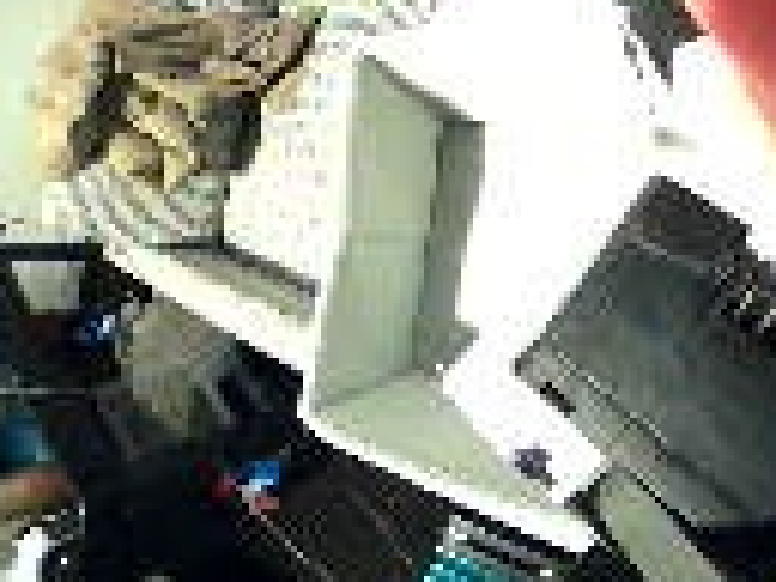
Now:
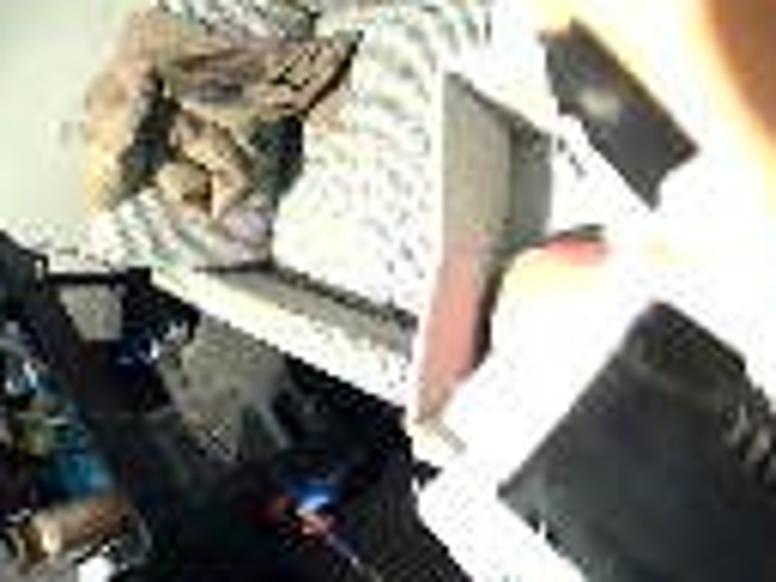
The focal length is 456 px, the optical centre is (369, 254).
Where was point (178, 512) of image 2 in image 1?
[125, 486]
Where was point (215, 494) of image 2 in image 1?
[164, 468]
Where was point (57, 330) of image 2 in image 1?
[8, 300]
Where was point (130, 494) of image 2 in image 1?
[68, 467]
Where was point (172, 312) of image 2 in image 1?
[123, 287]
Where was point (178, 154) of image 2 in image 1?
[131, 128]
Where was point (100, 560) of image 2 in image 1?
[38, 534]
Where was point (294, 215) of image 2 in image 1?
[246, 193]
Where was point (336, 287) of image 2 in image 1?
[287, 269]
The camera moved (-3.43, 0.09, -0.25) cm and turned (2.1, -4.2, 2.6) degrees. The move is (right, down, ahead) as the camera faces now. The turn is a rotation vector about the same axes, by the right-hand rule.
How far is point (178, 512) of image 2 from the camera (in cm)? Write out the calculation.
Same point in image 1: (125, 486)
Lens distortion: too large to triangulate
Depth ~ 63.2 cm
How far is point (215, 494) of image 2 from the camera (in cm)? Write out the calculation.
Same point in image 1: (164, 468)
Lens distortion: too large to triangulate
Depth ~ 68.9 cm
